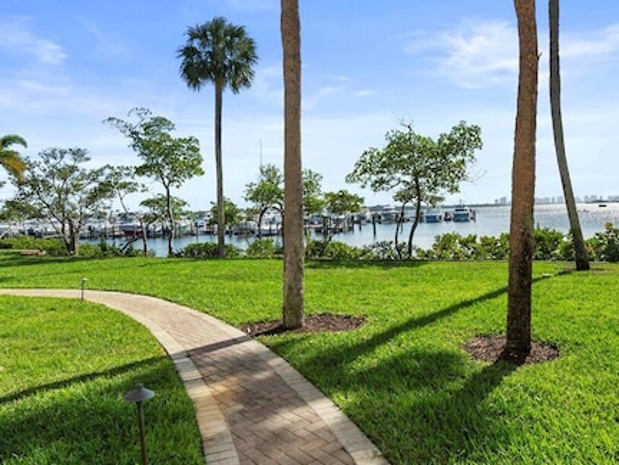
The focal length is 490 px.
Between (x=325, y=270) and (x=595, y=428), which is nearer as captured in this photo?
(x=595, y=428)

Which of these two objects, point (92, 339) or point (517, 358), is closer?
point (517, 358)

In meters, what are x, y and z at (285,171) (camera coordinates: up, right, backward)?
(0.94, -0.37, -7.53)

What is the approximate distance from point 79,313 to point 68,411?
4.90 metres

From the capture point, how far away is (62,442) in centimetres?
381

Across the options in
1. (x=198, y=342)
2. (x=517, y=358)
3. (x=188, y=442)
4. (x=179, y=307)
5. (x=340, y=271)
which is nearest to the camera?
(x=188, y=442)

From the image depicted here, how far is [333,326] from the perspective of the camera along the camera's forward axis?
301 inches

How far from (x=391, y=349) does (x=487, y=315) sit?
245cm

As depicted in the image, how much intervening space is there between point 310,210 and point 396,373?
729 inches

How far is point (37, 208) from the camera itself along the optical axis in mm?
23699

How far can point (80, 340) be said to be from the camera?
7073 mm

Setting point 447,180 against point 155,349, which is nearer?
point 155,349

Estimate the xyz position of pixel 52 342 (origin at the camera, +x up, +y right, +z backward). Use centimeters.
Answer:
(-157, -370, -704)

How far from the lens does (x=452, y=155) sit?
56.8 ft

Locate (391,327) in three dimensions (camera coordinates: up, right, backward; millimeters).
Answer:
(-1381, 1195, -7233)

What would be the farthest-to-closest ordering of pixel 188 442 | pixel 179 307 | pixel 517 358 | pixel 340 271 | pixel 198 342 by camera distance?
pixel 340 271
pixel 179 307
pixel 198 342
pixel 517 358
pixel 188 442

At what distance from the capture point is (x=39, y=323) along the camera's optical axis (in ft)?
26.9

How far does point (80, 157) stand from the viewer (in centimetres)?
2299

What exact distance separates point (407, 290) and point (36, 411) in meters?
7.48

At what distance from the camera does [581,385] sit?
4.79 metres

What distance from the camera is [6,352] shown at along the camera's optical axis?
6.62 m

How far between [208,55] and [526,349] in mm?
16896

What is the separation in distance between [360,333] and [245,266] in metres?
8.82
